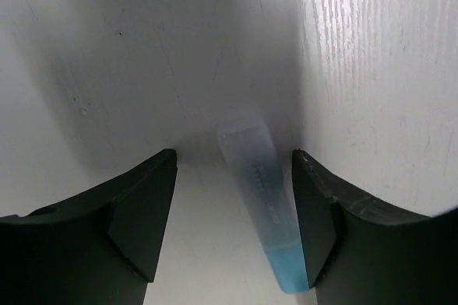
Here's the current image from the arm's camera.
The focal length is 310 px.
To center the gripper on the stick, go left or right?
right
What depth does the camera see the stick at?
~14.7 cm
